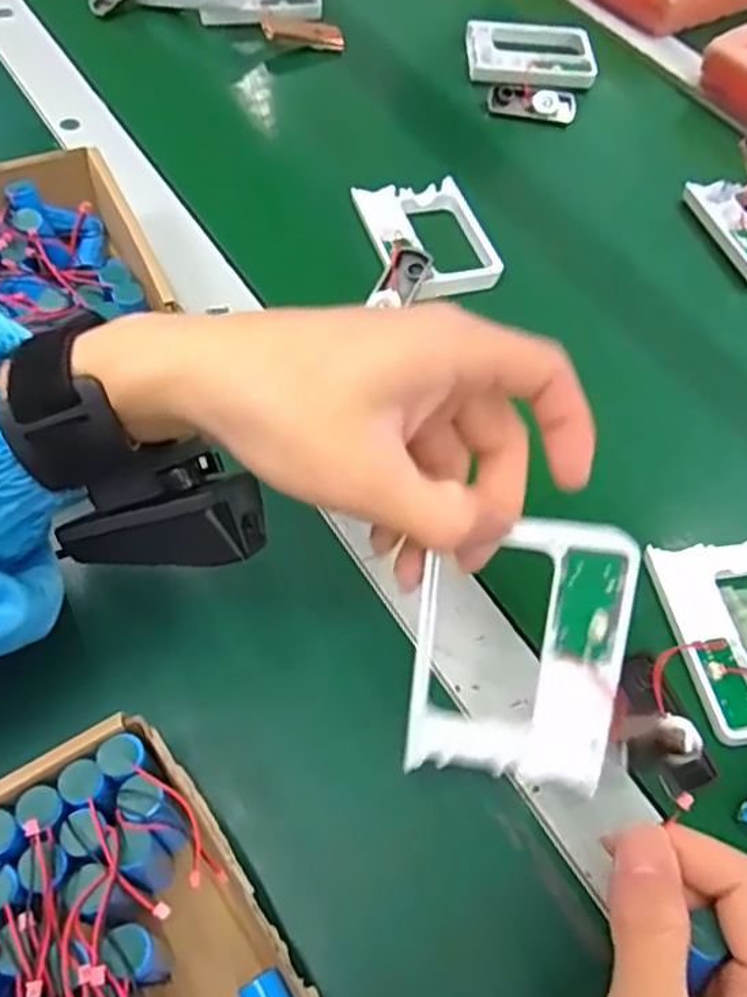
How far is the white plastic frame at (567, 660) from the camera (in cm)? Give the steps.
Edge pixels: (536, 519), (501, 775)
Real size ≈ 8.9 cm
Apparent size = √((536 − 501)² + (775 − 519)²) = 258 px
Focal length ≈ 780 px
Distance = focal length × real size ÷ apparent size = 780 × 8.9 ÷ 258 = 26.9 cm
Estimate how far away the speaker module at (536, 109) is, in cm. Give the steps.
Edge pixels: (486, 97), (576, 111)
Real size ≈ 6.7 cm
Apparent size = √((576 − 486)² + (111 − 97)²) = 91 px
Distance = focal length × real size ÷ apparent size = 780 × 6.7 ÷ 91 = 57.4 cm
